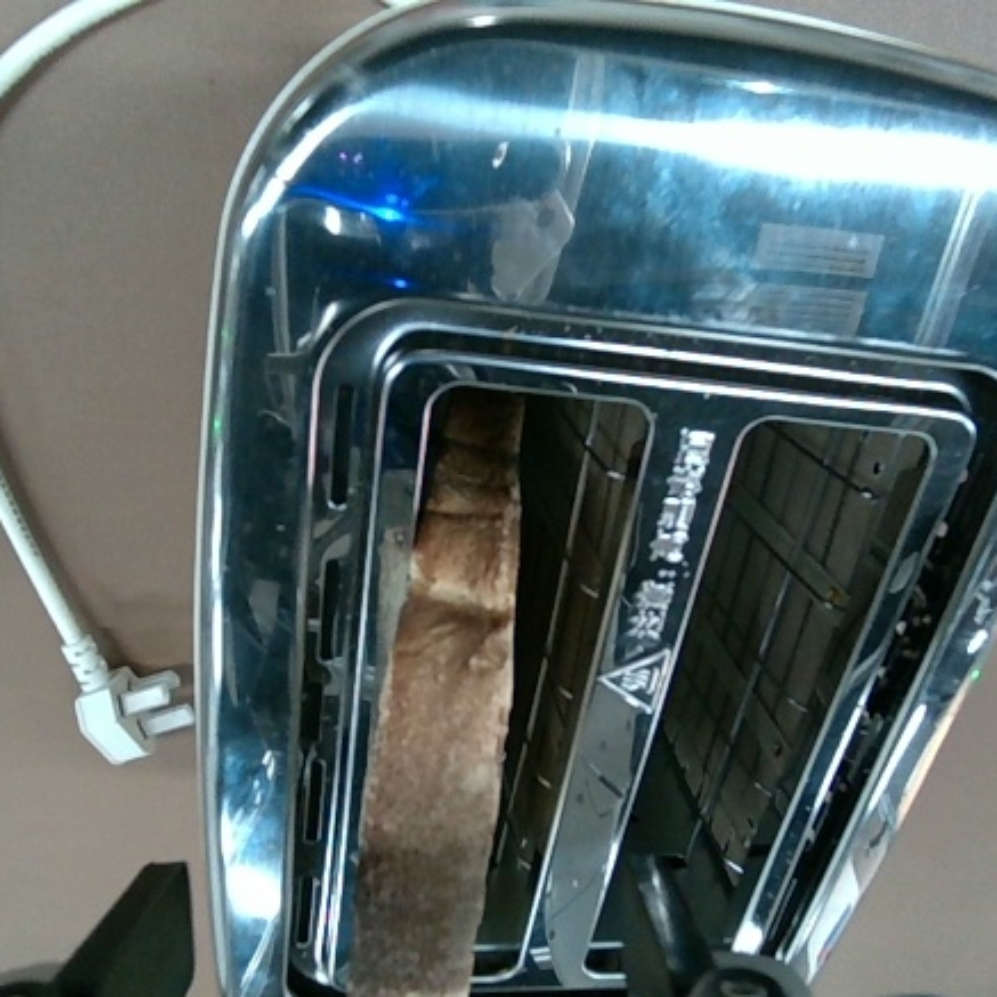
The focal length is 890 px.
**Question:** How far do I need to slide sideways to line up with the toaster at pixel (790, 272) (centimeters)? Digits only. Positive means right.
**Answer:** 5.8

